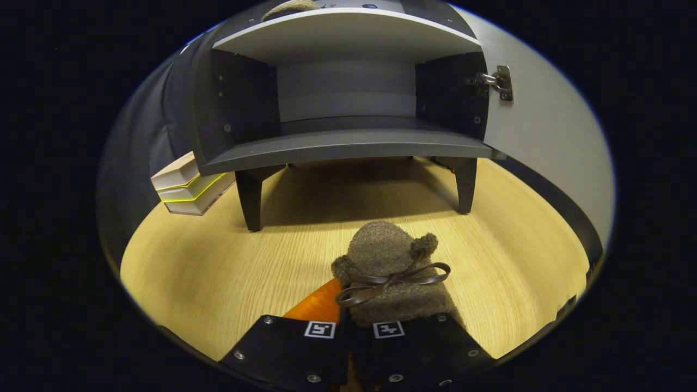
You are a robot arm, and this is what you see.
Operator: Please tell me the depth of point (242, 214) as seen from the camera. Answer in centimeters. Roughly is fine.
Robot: 26 cm.
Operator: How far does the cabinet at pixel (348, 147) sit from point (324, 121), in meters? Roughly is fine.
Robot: 0.20 m.
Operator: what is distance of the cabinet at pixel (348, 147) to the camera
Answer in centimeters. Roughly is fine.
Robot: 14 cm.
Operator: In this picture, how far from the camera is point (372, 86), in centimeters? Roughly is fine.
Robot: 33 cm.
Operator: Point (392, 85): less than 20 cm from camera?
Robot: No.
